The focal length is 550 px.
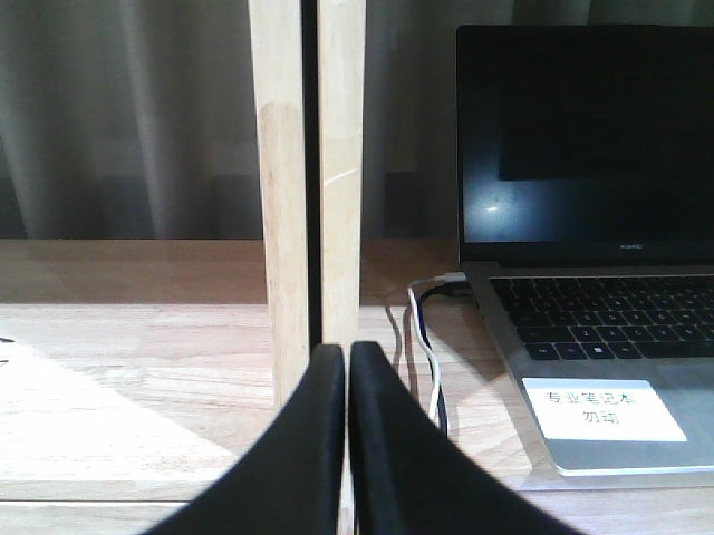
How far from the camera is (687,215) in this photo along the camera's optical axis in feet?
1.567

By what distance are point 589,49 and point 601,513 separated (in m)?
0.349

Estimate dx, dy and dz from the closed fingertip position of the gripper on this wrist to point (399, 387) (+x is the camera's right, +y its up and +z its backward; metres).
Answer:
(0.010, 0.005, 0.023)

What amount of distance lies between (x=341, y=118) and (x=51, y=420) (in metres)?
0.235

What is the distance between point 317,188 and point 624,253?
0.363 meters

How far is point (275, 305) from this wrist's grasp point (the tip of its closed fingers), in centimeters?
10.6

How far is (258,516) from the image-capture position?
0.205ft

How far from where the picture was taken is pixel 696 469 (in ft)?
0.914

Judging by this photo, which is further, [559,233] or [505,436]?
[559,233]

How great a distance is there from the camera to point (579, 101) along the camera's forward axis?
1.503 feet

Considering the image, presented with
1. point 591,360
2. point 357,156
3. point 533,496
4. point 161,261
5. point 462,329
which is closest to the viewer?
point 357,156

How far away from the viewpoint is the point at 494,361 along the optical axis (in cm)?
36.4

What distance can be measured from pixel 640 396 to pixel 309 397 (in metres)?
0.300

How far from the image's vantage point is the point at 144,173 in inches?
23.06

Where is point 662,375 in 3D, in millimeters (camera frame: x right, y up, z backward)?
(197, -81, -342)

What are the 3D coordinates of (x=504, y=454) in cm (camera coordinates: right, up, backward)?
(8.6, -11.2, -29.3)

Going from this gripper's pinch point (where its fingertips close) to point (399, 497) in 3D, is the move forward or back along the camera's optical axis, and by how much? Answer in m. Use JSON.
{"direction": "back", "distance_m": 0.054}

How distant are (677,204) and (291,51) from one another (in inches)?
16.38

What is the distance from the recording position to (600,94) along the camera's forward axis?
1.498ft

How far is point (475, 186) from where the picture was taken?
0.471m

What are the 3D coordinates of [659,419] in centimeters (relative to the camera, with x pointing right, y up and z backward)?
(17.6, -9.8, -30.8)

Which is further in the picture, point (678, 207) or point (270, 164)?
point (678, 207)

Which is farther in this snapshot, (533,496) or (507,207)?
(507,207)

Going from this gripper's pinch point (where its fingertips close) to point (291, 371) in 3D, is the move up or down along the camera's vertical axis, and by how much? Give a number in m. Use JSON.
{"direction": "down", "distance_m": 0.027}

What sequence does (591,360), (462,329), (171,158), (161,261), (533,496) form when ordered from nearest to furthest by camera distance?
(533,496), (591,360), (462,329), (161,261), (171,158)

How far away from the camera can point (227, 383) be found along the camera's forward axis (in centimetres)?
33.5

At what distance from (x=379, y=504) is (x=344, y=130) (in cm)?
15.3
